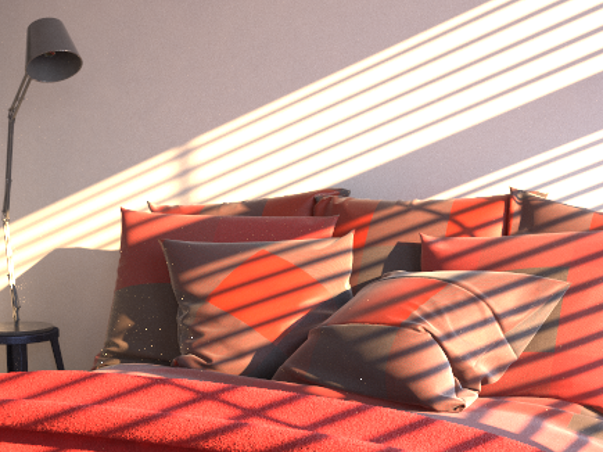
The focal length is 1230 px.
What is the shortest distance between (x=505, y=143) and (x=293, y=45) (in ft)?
2.78

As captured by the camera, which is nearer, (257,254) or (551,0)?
(257,254)

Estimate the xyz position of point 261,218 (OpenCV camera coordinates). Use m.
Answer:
(-0.13, -0.02, 4.01)

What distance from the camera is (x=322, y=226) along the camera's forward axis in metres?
3.98

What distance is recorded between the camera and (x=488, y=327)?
3.22 meters

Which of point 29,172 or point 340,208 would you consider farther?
point 29,172

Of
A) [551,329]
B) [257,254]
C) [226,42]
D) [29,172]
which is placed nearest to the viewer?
[551,329]

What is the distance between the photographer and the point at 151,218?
160 inches

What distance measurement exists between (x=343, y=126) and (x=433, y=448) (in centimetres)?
205

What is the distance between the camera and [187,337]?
3621 millimetres

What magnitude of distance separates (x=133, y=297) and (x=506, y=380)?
126 centimetres

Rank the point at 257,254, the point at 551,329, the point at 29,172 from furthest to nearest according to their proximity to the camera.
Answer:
the point at 29,172
the point at 257,254
the point at 551,329

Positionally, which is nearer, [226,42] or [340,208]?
[340,208]

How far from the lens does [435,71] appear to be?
4.19 meters

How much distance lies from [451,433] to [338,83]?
2059 millimetres

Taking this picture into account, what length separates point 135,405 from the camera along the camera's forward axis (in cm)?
273

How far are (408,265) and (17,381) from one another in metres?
1.35

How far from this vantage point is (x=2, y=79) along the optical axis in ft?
16.2

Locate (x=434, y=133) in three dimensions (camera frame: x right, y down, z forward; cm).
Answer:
(45, -31, 420)

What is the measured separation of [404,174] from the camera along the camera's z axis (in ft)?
14.0

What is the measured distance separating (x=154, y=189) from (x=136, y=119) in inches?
10.8

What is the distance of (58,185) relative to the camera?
4867 millimetres

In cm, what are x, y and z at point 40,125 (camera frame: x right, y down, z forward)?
(-104, -40, 488)
